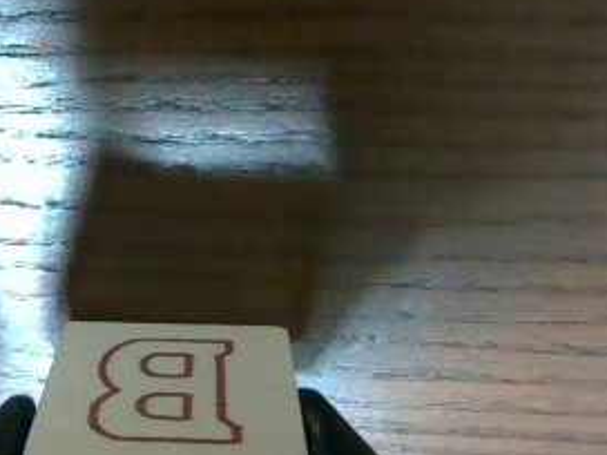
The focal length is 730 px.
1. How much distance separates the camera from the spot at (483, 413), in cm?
11.1 cm
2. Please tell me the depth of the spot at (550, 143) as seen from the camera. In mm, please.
87 mm
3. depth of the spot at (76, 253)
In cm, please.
9.1 cm
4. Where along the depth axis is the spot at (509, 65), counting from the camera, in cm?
8.1 cm
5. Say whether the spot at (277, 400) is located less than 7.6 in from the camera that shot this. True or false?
True
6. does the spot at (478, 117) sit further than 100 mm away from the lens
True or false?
False
